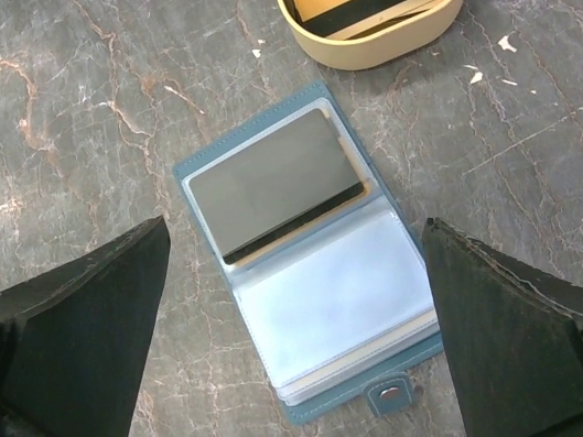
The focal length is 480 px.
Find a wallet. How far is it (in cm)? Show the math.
Location: (313, 244)
Edges: (252, 117), (389, 411)
Size in pixels = √((389 - 252)² + (411 - 117)²) = 324 px
Real size ≈ 17.2 cm
Distance = focal length × real size / size in pixels = 480 × 17.2 / 324 = 25.5 cm
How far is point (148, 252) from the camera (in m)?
0.128
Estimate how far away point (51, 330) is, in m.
0.079
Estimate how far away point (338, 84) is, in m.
0.278
